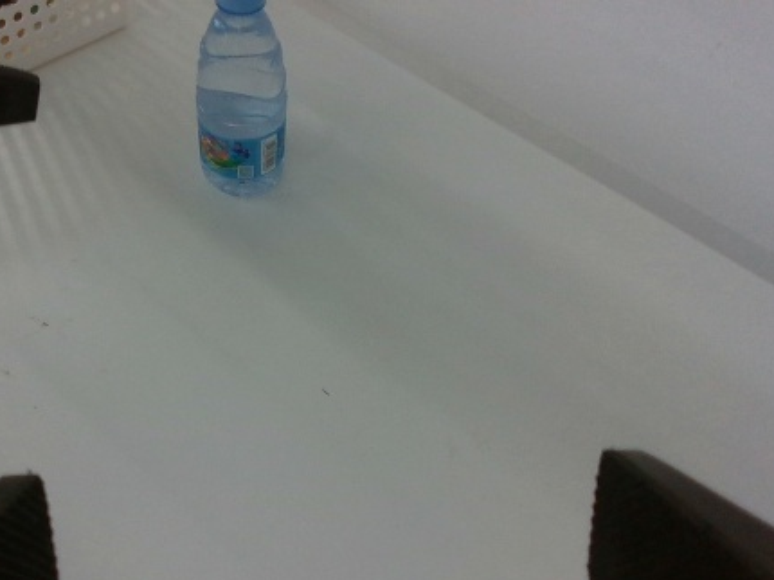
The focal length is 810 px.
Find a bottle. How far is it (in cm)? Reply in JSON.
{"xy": [240, 63], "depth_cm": 53.5}
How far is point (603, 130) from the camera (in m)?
0.708
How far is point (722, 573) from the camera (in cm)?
8.8
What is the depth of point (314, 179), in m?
0.629
